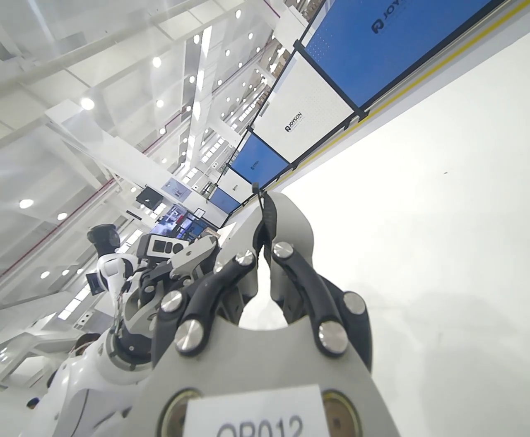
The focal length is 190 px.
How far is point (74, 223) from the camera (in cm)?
519.4
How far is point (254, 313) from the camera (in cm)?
36.4
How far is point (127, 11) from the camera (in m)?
4.02
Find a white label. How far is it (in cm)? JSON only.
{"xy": [286, 411], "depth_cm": 4.5}
